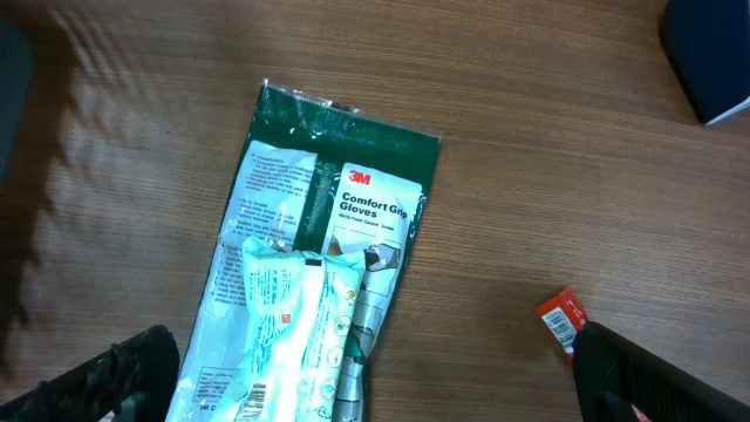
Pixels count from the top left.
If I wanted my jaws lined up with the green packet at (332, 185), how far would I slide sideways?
31 mm to the left

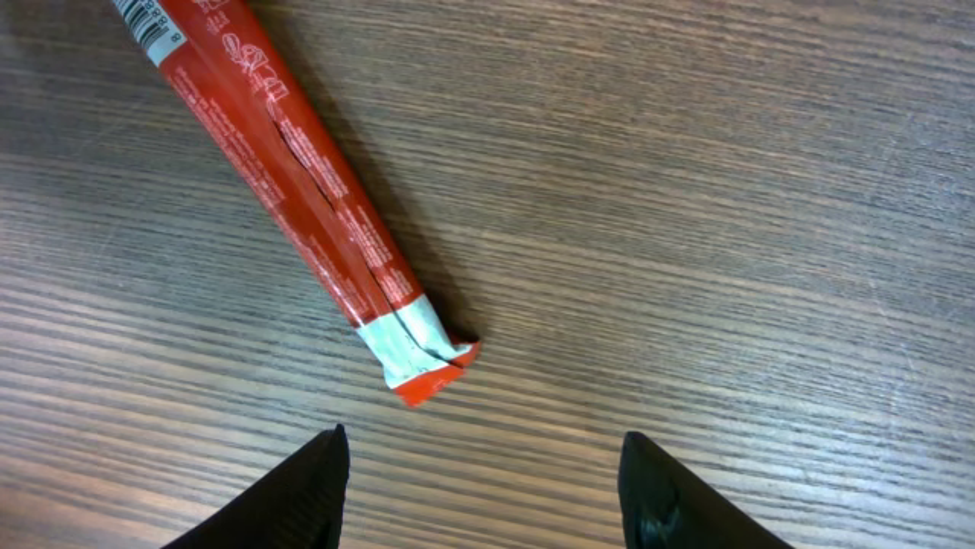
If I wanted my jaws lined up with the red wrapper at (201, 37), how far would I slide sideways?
66 mm to the left

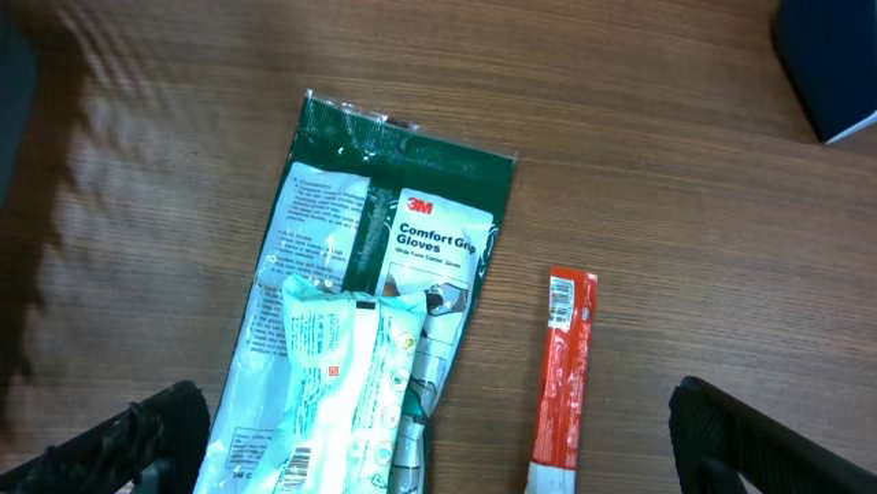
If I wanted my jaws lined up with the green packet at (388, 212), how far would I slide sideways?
31 mm to the left

